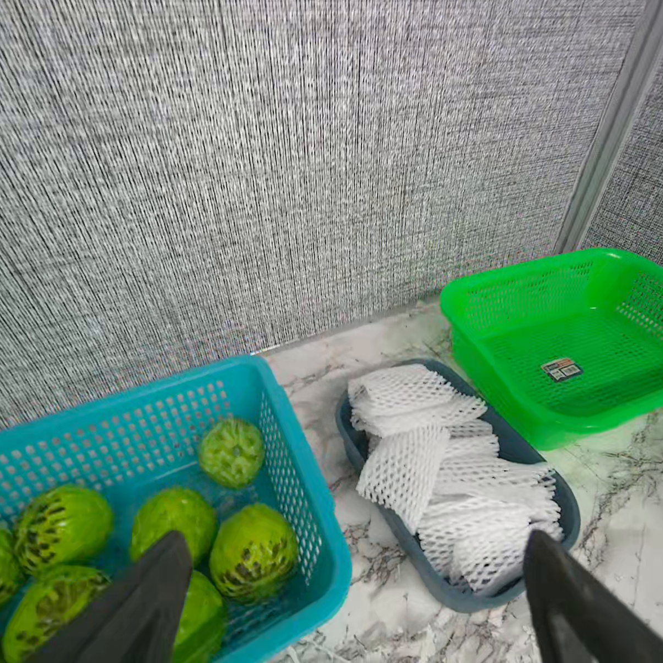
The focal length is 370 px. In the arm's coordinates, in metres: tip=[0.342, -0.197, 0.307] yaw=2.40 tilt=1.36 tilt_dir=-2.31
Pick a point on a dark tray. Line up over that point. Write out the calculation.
Dark tray: pixel (517, 450)
Going straight down, the gripper lands: below the image
Error right in the image ≈ 0.182 m
Error up in the image ≈ 0.194 m
Image right, in the arm's axes = (cos(yaw), sin(yaw)) = (cos(2.40), sin(2.40)) = (-0.737, 0.675)
Image up, in the arm's axes = (-sin(yaw), cos(yaw)) = (-0.675, -0.737)
Move = error right * image right + error up * image up = 0.182 * (-0.737, 0.675) + 0.194 * (-0.675, -0.737) = (-0.265, -0.020) m
New position = tip + move = (0.342, -0.197) + (-0.265, -0.020) = (0.077, -0.217) m
Distance to move = sqrt((-0.265)^2 + (-0.020)^2) = 0.266 m
Lined up before the move (within 0.02 m)? 0.266 >= 0.02, so no
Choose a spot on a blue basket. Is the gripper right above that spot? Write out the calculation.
Blue basket: pixel (115, 445)
Going straight down, the gripper lands: below the image
Error right in the image ≈ -0.241 m
Error up in the image ≈ 0.193 m
Image right, in the arm's axes = (cos(yaw), sin(yaw)) = (cos(2.40), sin(2.40)) = (-0.737, 0.675)
Image up, in the arm's axes = (-sin(yaw), cos(yaw)) = (-0.675, -0.737)
Move = error right * image right + error up * image up = -0.241 * (-0.737, 0.675) + 0.193 * (-0.675, -0.737) = (0.047, -0.305) m
New position = tip + move = (0.342, -0.197) + (0.047, -0.305) = (0.389, -0.502) m
Distance to move = sqrt(0.047^2 + (-0.305)^2) = 0.309 m
Lined up (within 0.02 m)? 0.309 >= 0.02, so no
